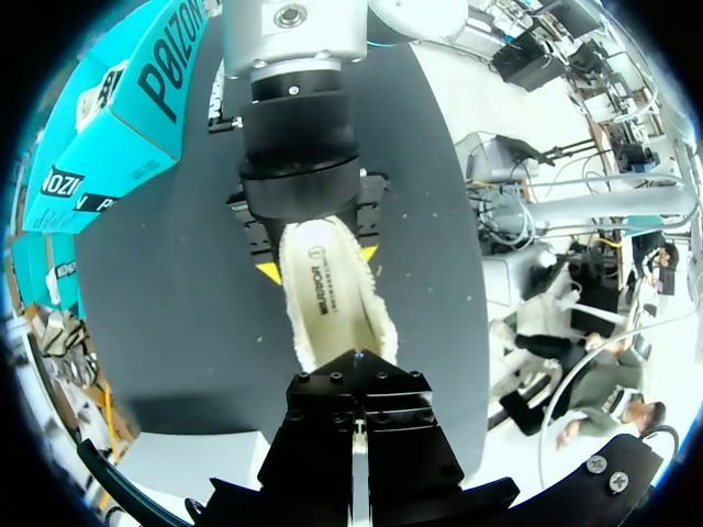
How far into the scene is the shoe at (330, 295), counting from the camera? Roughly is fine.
21 centimetres
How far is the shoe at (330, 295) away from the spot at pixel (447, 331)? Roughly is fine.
19 centimetres
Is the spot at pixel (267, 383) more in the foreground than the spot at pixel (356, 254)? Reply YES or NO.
NO
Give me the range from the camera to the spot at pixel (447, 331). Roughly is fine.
30 centimetres
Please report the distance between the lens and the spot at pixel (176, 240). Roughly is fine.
21 centimetres
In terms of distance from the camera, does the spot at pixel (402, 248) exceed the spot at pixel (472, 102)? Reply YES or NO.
NO
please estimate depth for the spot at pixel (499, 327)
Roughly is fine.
126 centimetres
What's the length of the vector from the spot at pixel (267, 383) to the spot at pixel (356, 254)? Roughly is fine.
20 centimetres
